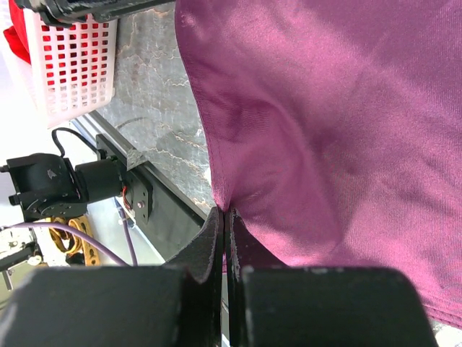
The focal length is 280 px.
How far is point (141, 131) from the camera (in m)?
0.383
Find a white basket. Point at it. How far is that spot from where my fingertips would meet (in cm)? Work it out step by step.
Where the fingertips would meet: at (225, 213), depth ~ 14.9 cm
White basket: at (71, 59), depth ~ 32.9 cm
Forward = object depth - fingertip depth = 32.9 - 14.9 = 18.0 cm
Right of the fingertips ~ -18.5 cm
Down from the fingertips ~ -15.5 cm
Distance = sqrt(forward**2 + right**2 + down**2) = sqrt(18.0**2 + (-18.5)**2 + (-15.5)**2) = 30.1 cm
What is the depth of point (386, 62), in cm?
13.2
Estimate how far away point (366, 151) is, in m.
0.149
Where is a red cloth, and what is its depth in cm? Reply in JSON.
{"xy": [15, 43], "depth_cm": 44.5}
